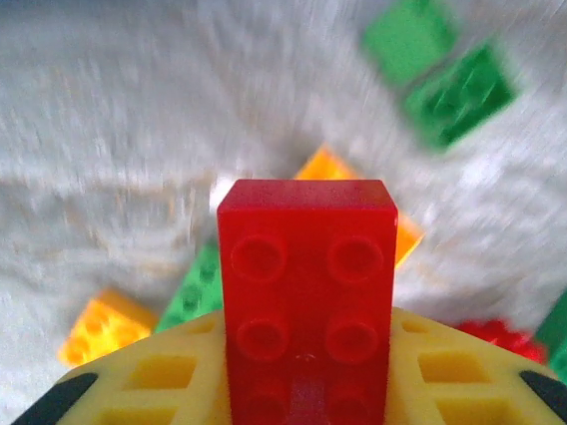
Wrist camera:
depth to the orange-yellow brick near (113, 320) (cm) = 17.7
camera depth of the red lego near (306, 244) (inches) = 2.6
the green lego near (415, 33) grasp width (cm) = 3.2
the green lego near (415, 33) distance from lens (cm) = 17.1
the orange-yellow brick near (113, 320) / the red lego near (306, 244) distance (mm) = 149
